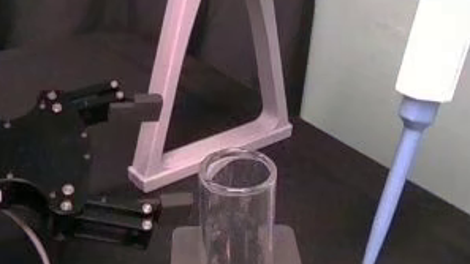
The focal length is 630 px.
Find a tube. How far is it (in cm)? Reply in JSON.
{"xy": [236, 177], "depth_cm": 14.3}
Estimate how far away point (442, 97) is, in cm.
29.4
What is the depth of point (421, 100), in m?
0.295
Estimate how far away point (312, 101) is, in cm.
104.1
